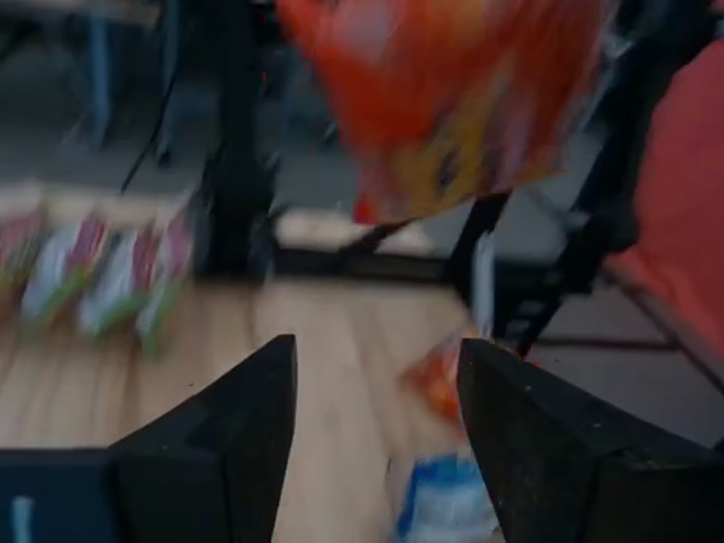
Query: What's the distance from my viewpoint to pixel x=506, y=415? Roughly is fine. Tell me briefly.
Result: 8 centimetres or so.
Query: From this vantage point, how far off is pixel x=337, y=371? Roughly is fine. Tell me briefly.
Result: I'd say 60 centimetres.
Query: Is pixel x=456, y=362 less than 90 centimetres away from where the picture was taken?
Result: Yes
Query: Tell me the distance from the camera to pixel x=281, y=169. Roughly is fine. Tell me briefly.
Result: 291 centimetres from the camera.
